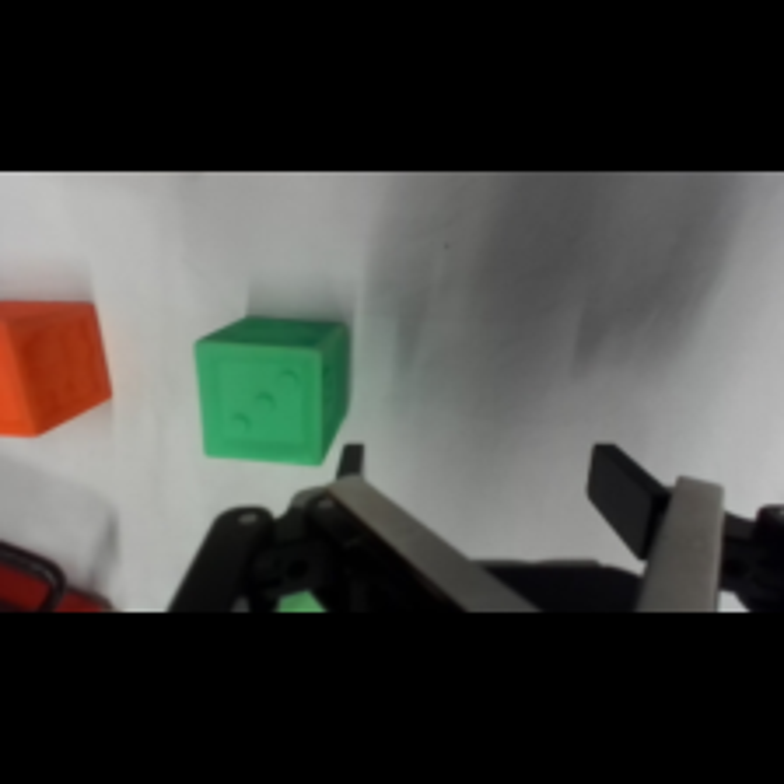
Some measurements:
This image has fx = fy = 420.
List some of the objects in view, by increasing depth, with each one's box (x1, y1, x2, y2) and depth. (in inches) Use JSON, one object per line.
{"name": "green cube", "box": [196, 318, 350, 466], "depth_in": 7.0}
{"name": "orange cube", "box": [0, 301, 112, 438], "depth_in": 8.1}

